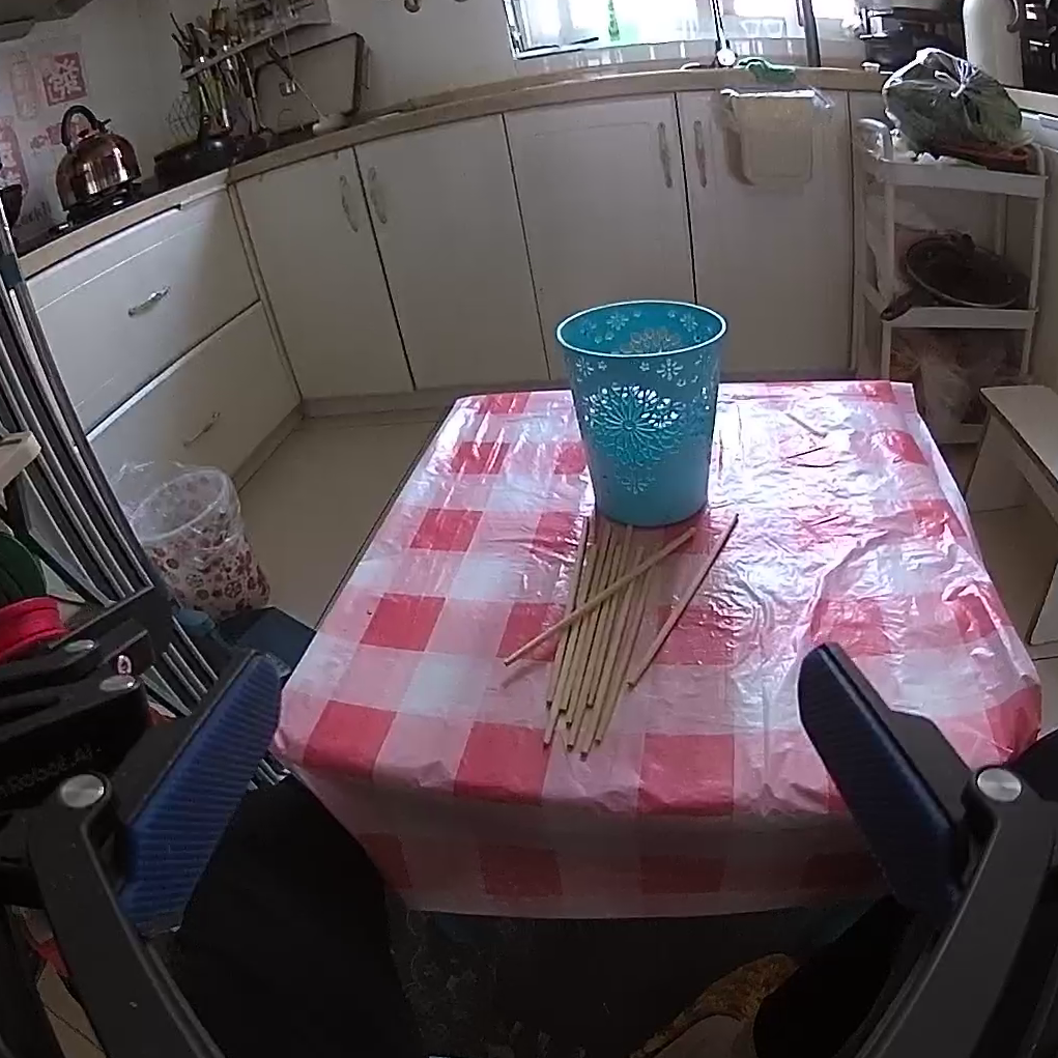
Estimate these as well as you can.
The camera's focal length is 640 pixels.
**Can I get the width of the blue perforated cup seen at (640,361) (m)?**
Side to side, the width of the blue perforated cup seen at (640,361) is about 0.108 m.

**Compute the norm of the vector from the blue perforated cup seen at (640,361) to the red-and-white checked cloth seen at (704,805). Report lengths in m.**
The vector from the blue perforated cup seen at (640,361) to the red-and-white checked cloth seen at (704,805) has a length of 0.294 m.

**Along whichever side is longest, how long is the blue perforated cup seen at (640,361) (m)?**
The physical length of the blue perforated cup seen at (640,361) comes to roughly 0.197 m.

